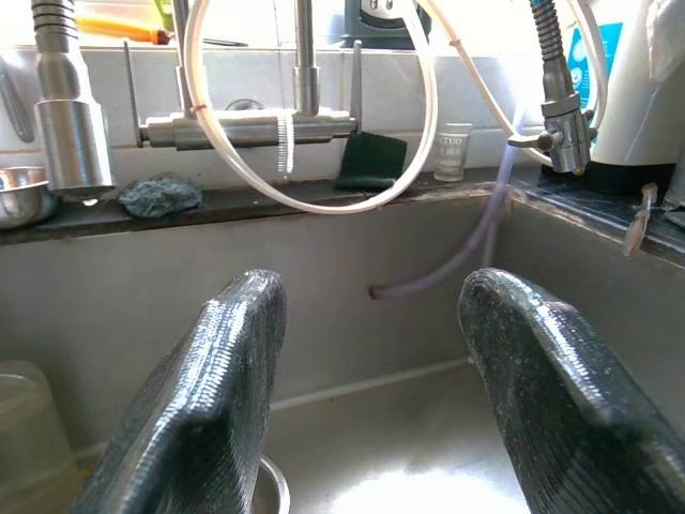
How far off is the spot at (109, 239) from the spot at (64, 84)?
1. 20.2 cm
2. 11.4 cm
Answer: 1
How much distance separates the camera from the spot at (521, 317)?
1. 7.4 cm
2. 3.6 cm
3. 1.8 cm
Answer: 1
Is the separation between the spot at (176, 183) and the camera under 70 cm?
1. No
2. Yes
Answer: 2
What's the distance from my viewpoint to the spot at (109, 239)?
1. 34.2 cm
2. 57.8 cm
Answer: 1
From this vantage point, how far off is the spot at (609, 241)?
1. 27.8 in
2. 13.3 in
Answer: 2
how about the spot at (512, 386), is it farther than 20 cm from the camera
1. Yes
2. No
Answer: 2
